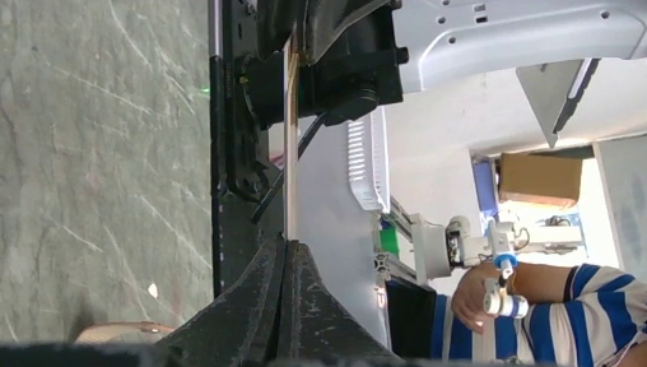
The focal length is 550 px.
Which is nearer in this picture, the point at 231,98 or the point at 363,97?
the point at 363,97

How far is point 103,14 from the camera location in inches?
13.20

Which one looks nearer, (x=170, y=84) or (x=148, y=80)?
(x=148, y=80)

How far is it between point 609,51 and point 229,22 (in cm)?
31.0

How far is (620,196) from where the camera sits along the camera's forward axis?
2571 mm

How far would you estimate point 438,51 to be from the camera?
42.4 centimetres

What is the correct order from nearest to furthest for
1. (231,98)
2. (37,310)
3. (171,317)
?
(37,310) → (171,317) → (231,98)

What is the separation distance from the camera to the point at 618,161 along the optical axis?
259.7 centimetres

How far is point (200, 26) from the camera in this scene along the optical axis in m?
0.455

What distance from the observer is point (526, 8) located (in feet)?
1.359

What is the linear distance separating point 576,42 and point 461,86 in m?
1.486

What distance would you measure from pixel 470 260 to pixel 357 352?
1.172 meters

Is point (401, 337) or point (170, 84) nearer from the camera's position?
point (170, 84)

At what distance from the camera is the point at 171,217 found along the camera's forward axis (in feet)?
1.218

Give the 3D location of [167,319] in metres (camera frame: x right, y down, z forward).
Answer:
(-0.099, 0.086, 0.346)

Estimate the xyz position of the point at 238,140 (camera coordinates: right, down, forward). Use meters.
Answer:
(-0.072, -0.036, 0.465)

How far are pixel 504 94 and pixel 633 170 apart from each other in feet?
3.409

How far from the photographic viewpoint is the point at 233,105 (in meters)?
0.470

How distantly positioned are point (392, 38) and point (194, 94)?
160 mm

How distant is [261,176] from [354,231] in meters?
0.351

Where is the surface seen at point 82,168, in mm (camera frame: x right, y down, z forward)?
(-132, -8, 297)

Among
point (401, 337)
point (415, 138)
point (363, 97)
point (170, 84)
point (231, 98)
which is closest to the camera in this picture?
point (170, 84)

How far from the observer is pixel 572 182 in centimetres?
246.7
